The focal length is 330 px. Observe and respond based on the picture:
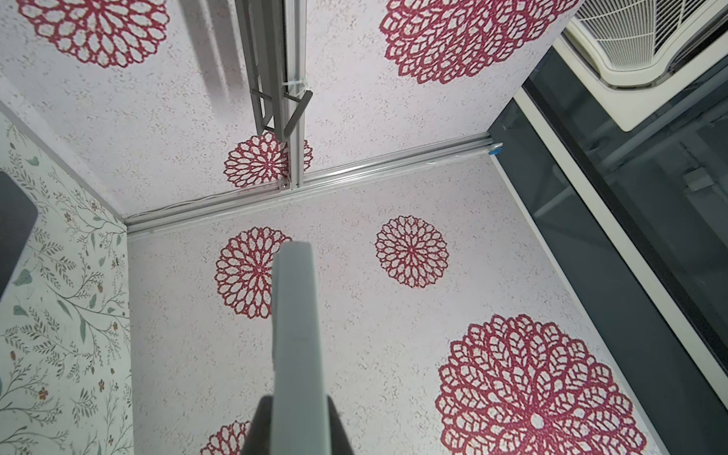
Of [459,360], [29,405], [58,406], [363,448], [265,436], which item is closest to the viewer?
[265,436]

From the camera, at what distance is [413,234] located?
84.7cm

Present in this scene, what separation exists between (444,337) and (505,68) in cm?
54.4

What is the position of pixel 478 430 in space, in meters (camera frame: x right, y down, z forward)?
(0.213, 0.369, 0.698)

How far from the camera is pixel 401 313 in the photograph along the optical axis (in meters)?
0.763

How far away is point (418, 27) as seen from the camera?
57.1cm

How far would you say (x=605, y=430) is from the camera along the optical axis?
74.5cm

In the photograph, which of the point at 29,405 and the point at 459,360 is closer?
the point at 29,405

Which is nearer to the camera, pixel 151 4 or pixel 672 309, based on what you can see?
pixel 151 4

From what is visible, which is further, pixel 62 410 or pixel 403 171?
pixel 403 171

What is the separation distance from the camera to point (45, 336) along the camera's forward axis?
34.9 cm

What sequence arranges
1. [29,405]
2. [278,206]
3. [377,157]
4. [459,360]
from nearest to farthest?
[29,405] → [459,360] → [278,206] → [377,157]

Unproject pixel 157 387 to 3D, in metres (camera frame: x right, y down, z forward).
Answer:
(-0.424, 0.311, 0.604)

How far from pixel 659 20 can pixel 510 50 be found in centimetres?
137.1

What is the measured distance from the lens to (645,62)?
173.8 cm

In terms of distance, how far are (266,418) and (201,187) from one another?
29.42 inches

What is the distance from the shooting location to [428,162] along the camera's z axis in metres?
0.924

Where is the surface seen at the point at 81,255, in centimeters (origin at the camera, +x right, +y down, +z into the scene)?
(-46.7, 4.4, 46.1)

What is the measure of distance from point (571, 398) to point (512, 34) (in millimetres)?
672

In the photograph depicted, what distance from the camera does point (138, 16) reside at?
37.7 centimetres

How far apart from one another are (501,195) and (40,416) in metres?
0.989

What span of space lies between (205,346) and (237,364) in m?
0.079

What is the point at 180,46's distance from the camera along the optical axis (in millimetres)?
432
